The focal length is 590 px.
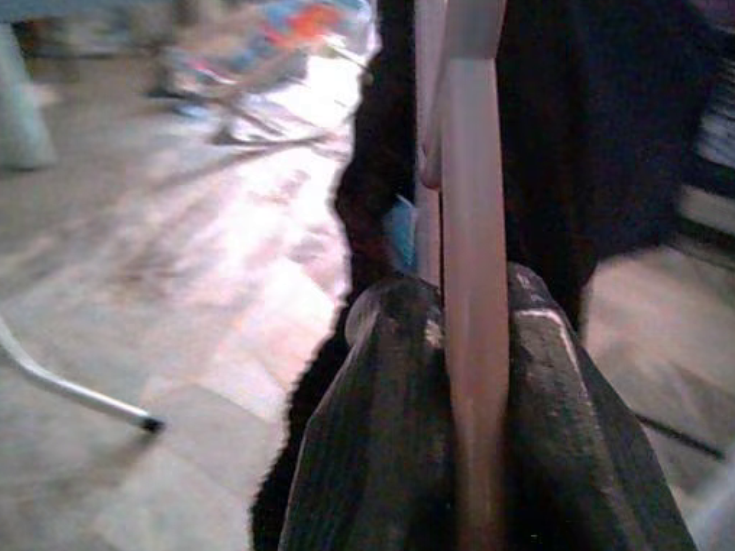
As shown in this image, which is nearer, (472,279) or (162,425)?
(472,279)

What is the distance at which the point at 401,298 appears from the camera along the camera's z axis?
7.3 cm

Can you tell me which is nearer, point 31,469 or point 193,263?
point 31,469

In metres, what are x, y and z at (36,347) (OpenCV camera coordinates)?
(-0.565, 0.123, 1.051)

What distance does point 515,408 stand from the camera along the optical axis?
0.062m

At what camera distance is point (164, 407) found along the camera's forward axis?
0.987 m

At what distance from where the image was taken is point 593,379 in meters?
0.065

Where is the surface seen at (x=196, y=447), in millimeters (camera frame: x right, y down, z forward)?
(-263, 265, 941)

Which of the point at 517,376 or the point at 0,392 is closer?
the point at 517,376

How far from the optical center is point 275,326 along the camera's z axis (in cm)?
115.8

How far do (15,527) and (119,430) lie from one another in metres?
0.171

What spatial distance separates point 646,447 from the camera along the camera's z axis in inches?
2.38

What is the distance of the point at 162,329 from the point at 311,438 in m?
1.123

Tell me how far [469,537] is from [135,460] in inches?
37.79

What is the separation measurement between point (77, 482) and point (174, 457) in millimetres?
132

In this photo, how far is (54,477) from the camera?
89.0cm

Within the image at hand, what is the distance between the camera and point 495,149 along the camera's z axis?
0.074m

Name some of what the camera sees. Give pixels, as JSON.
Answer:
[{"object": "pink hanger", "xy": [475, 271]}]
